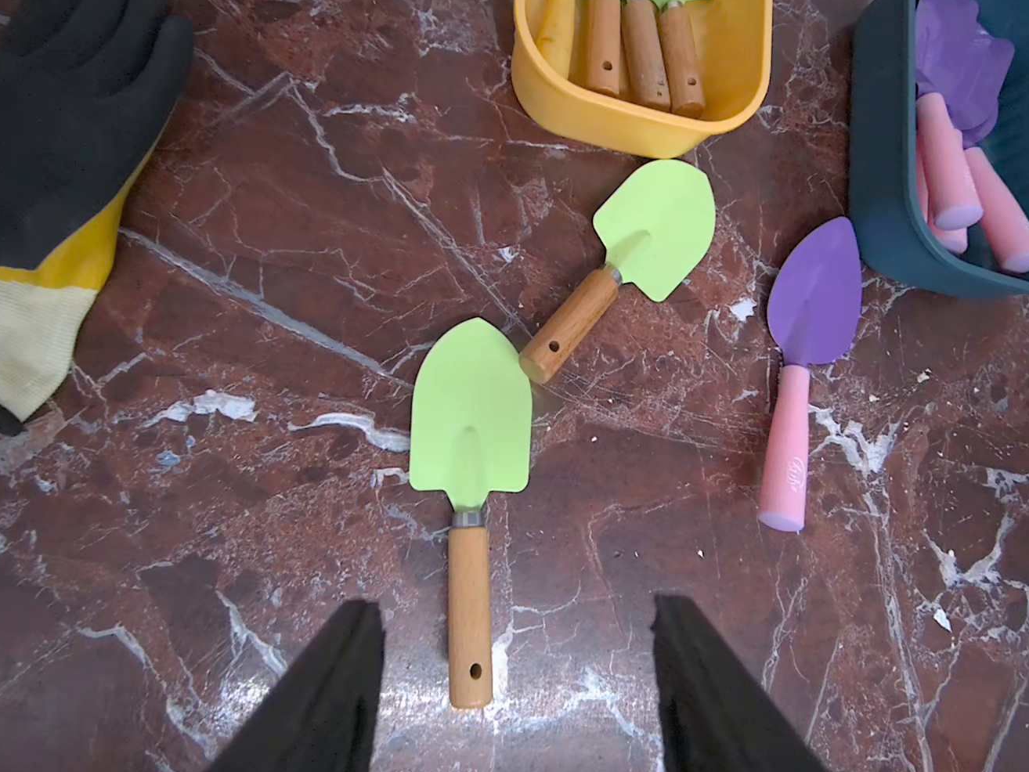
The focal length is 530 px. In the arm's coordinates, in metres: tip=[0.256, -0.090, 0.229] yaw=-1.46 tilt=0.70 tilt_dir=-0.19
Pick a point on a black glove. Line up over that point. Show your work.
Black glove: pixel (9, 158)
Going straight down, the gripper lands at: (424, 496)
Offset right in the picture ≈ -0.207 m
Offset up in the picture ≈ 0.158 m
Picture right, in the arm's axes = (cos(yaw), sin(yaw)) = (cos(-1.46), sin(-1.46)) = (0.111, -0.994)
Picture up, in the arm's axes = (-sin(yaw), cos(yaw)) = (0.994, 0.111)
Move = offset right * picture right + offset up * picture up = -0.207 * (0.111, -0.994) + 0.158 * (0.994, 0.111) = (0.134, 0.223) m
Target = tip + move = (0.256, -0.090) + (0.134, 0.223) = (0.390, 0.133) m
Length of the move = sqrt(0.134^2 + 0.223^2) = 0.260 m
Lined up before the move (within 0.02 m)? 0.260 >= 0.02, so no
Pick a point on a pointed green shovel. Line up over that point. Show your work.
Pointed green shovel: pixel (474, 402)
Going straight down, the gripper lands at: (424, 496)
Offset right in the picture ≈ 0.028 m
Offset up in the picture ≈ 0.050 m
Picture right, in the arm's axes = (cos(yaw), sin(yaw)) = (cos(-1.46), sin(-1.46)) = (0.111, -0.994)
Picture up, in the arm's axes = (-sin(yaw), cos(yaw)) = (0.994, 0.111)
Move = offset right * picture right + offset up * picture up = 0.028 * (0.111, -0.994) + 0.050 * (0.994, 0.111) = (0.053, -0.022) m
Target = tip + move = (0.256, -0.090) + (0.053, -0.022) = (0.309, -0.112) m
Length of the move = sqrt(0.053^2 + (-0.022)^2) = 0.057 m
Lined up before the move (within 0.02 m)? 0.057 >= 0.02, so no
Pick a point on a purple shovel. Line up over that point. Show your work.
Purple shovel: pixel (818, 285)
Going straight down, the gripper lands at: (424, 496)
Offset right in the picture ≈ 0.277 m
Offset up in the picture ≈ 0.131 m
Picture right, in the arm's axes = (cos(yaw), sin(yaw)) = (cos(-1.46), sin(-1.46)) = (0.111, -0.994)
Picture up, in the arm's axes = (-sin(yaw), cos(yaw)) = (0.994, 0.111)
Move = offset right * picture right + offset up * picture up = 0.277 * (0.111, -0.994) + 0.131 * (0.994, 0.111) = (0.161, -0.261) m
Target = tip + move = (0.256, -0.090) + (0.161, -0.261) = (0.417, -0.351) m
Length of the move = sqrt(0.161^2 + (-0.261)^2) = 0.307 m
Lined up before the move (within 0.02 m)? 0.307 >= 0.02, so no
